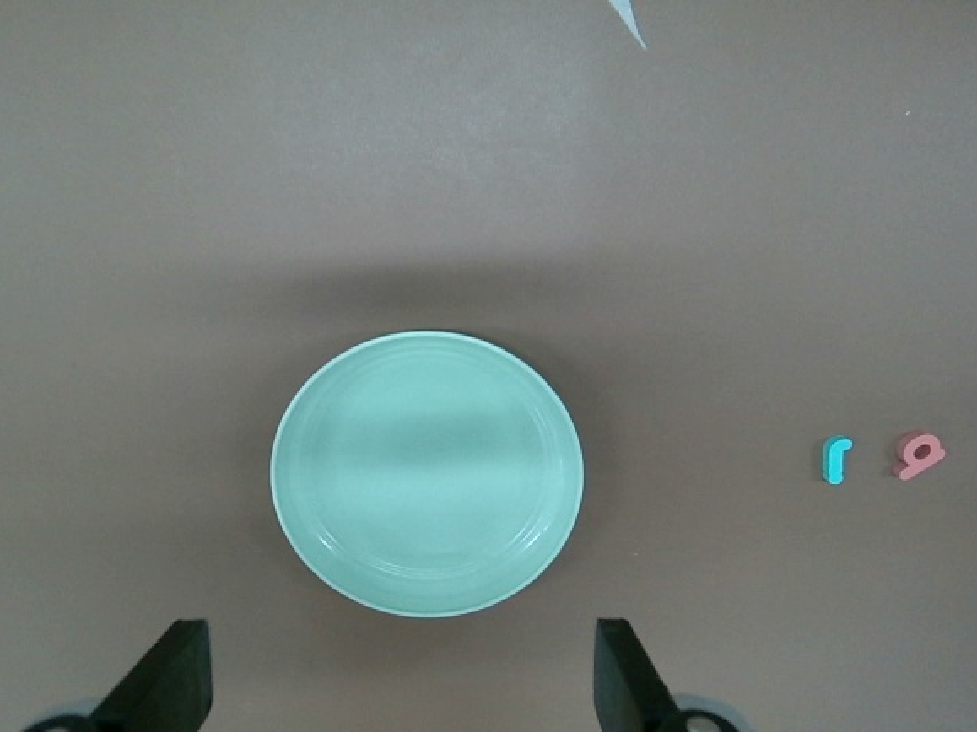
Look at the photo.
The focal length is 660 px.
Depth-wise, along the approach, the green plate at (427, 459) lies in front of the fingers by 26.9cm.
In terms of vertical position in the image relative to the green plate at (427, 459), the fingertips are further down.
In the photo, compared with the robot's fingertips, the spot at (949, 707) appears lower.
